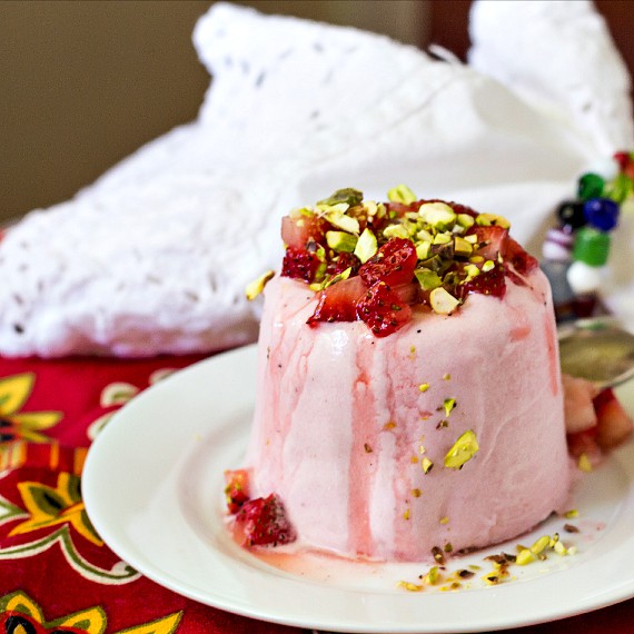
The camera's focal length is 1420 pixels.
<question>Pick the nearer of the strawberry piece located at <264, 523> and the green bead located at <591, 246>.</question>
<answer>the strawberry piece</answer>
<question>Can you measure the green pistachio piece located at <344, 197> to the strawberry piece located at <264, 523>?</question>
<answer>approx. 0.065 m</answer>
<question>Does the green pistachio piece located at <344, 197> appear closer to the camera than the beaded bracelet in this picture?</question>
<answer>yes</answer>
<question>does the camera sit more than 0.12 m from the pink kulfi dessert located at <405, 384></question>
<answer>yes</answer>
<question>the camera and pixel <553, 383> more than 0.12 m apart?</question>
<answer>yes</answer>
<question>Along the viewing direction, how far away is pixel <560, 86>?</question>
<answer>approx. 0.386 m</answer>
<question>Range to pixel <236, 268>?</question>
<answer>approx. 0.351 m</answer>
<question>What's the depth to pixel <586, 224>?</question>
<answer>approx. 0.353 m</answer>
